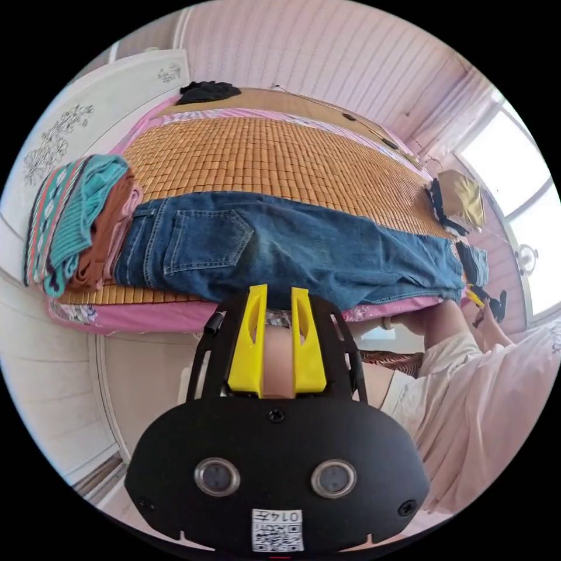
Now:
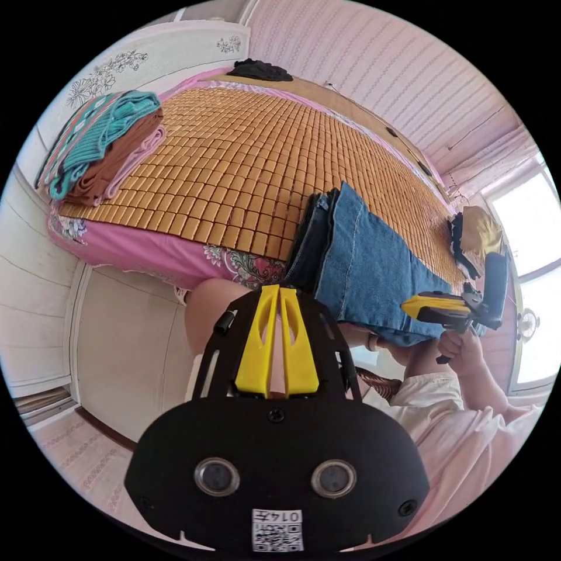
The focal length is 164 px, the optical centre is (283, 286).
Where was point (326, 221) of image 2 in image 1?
moved
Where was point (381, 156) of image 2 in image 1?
[349, 149]
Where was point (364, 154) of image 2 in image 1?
[334, 154]
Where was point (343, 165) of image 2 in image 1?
[320, 175]
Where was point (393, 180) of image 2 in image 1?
[367, 170]
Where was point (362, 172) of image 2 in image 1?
[338, 174]
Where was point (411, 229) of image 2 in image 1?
[396, 215]
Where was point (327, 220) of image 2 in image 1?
moved
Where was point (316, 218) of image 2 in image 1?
moved
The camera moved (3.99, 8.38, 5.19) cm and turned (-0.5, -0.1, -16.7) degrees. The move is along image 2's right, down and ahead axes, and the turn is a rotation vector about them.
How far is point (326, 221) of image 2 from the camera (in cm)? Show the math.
Match in image 1: it moved, so can't triangulate
Depth ≈ 34.3 cm
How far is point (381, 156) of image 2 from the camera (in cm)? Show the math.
Match in image 1: (349, 149)
Lens distortion: too large to triangulate
Depth ≈ 71.1 cm
